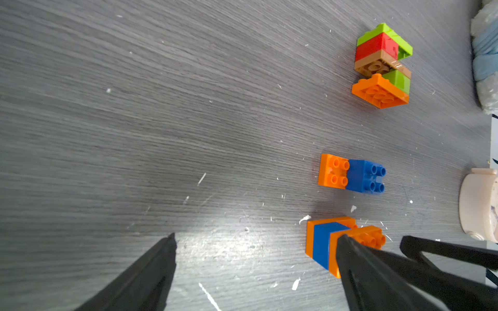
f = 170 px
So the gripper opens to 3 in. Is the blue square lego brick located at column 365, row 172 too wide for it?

No

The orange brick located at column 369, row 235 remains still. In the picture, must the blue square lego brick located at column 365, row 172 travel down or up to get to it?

down

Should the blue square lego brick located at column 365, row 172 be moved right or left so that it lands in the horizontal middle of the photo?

left

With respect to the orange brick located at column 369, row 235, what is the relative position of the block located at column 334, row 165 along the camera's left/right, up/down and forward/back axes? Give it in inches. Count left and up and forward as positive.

[0.9, 2.3, 0.8]

